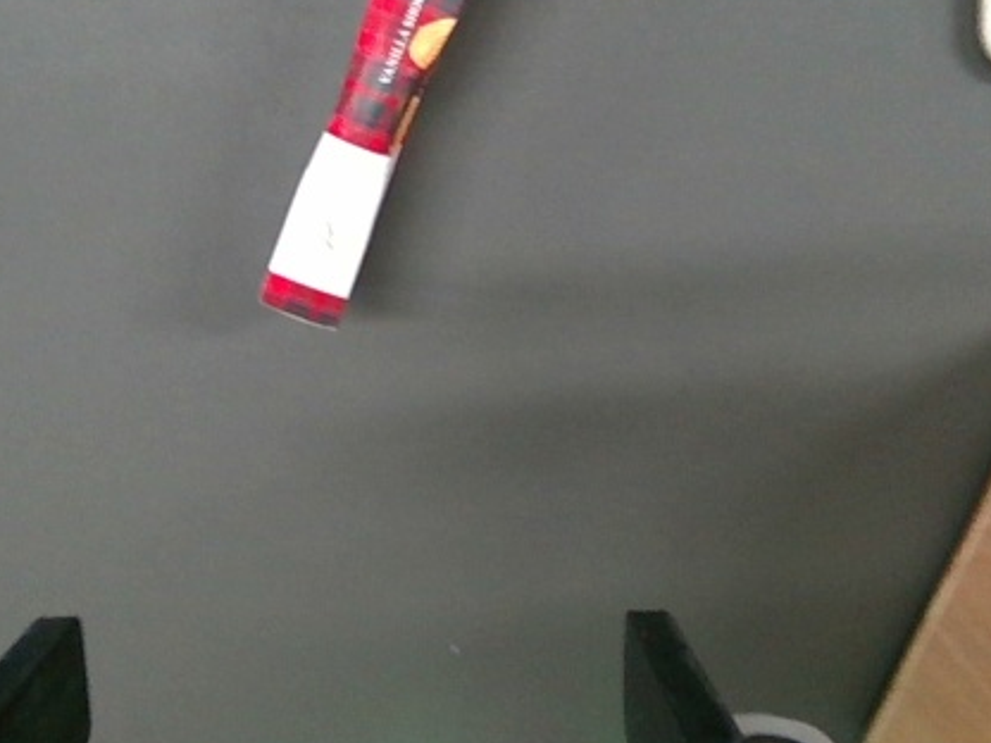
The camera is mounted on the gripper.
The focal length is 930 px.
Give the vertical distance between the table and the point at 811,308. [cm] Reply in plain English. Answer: It's 0.0 cm up.
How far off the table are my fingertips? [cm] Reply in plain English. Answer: I'd estimate 39.3 cm.
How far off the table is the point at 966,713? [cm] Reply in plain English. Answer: Its height is 7.6 cm.
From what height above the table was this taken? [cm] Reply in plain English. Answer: The camera is at 53.7 cm.
